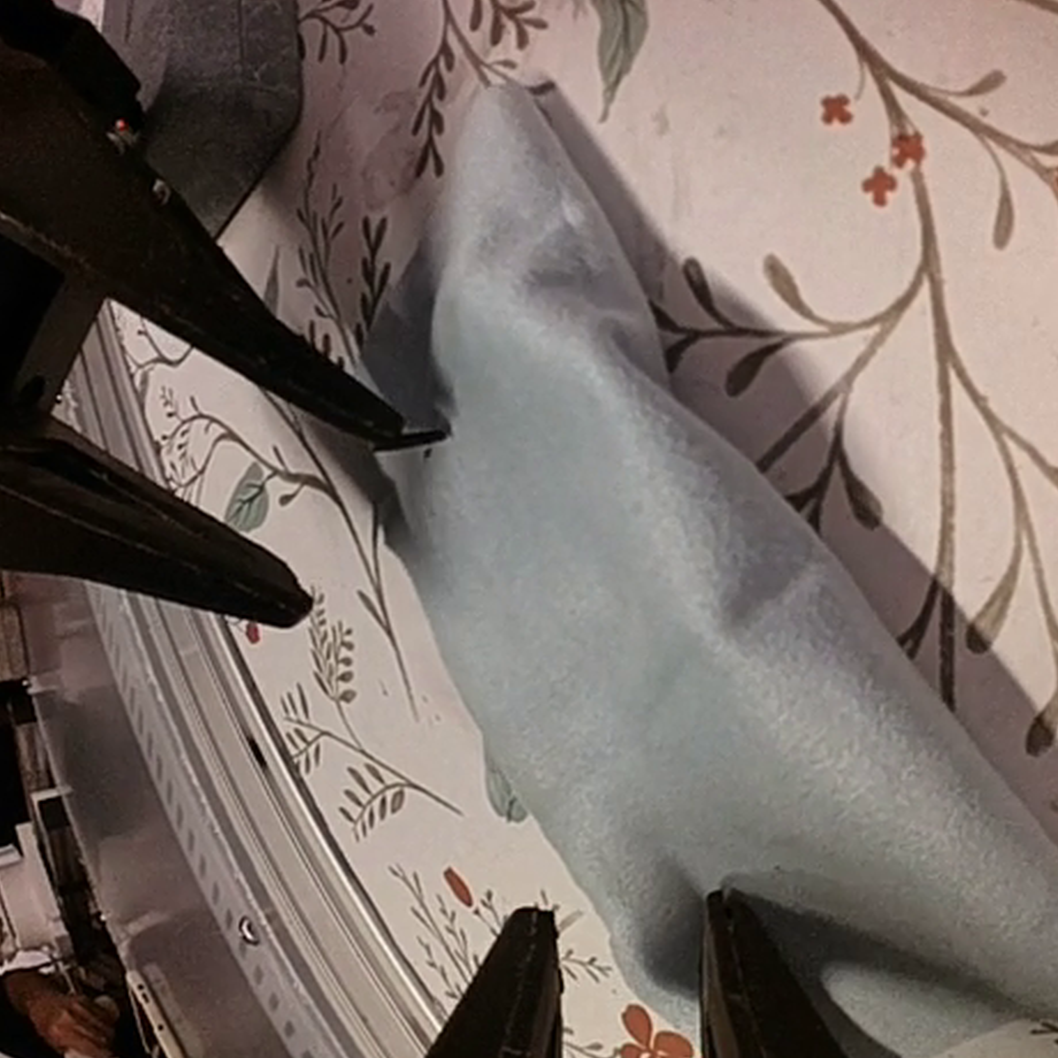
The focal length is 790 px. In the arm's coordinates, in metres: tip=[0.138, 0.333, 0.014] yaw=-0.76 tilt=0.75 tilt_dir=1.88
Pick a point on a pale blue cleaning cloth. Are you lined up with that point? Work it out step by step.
Pale blue cleaning cloth: pixel (691, 695)
Spot straight below the gripper: (655, 920)
Error right in the picture ≈ 0.008 m
Error up in the picture ≈ 0.035 m
Picture right, in the arm's axes = (cos(yaw), sin(yaw)) = (cos(-0.76), sin(-0.76)) = (0.725, -0.689)
Picture up, in the arm's axes = (-sin(yaw), cos(yaw)) = (0.689, 0.725)
Move = error right × picture right + error up × picture up = 0.008 × (0.725, -0.689) + 0.035 × (0.689, 0.725) = (0.030, 0.020) m
Goal = tip + move = (0.138, 0.333) + (0.030, 0.020) = (0.168, 0.353) m
Distance to move = √(0.030² + 0.020²) = 0.036 m
Lined up (within 0.02 m)? 0.036 ≥ 0.02, so no
